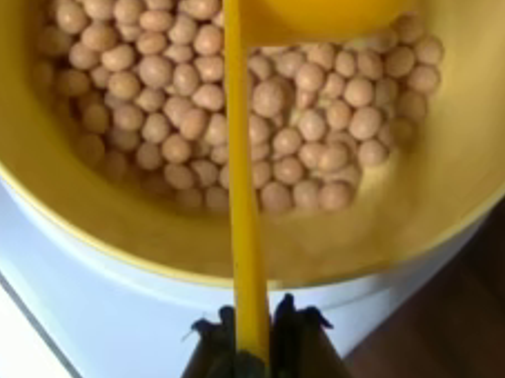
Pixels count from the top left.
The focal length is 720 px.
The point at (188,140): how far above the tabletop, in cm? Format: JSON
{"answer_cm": 4.9}
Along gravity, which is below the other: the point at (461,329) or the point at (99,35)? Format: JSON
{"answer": "point at (461,329)"}
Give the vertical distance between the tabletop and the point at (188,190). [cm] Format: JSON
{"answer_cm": 4.6}
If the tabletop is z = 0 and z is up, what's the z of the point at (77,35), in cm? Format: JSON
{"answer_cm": 5.4}
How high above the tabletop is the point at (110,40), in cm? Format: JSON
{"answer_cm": 5.6}
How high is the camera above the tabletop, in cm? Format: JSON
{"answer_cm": 20.0}
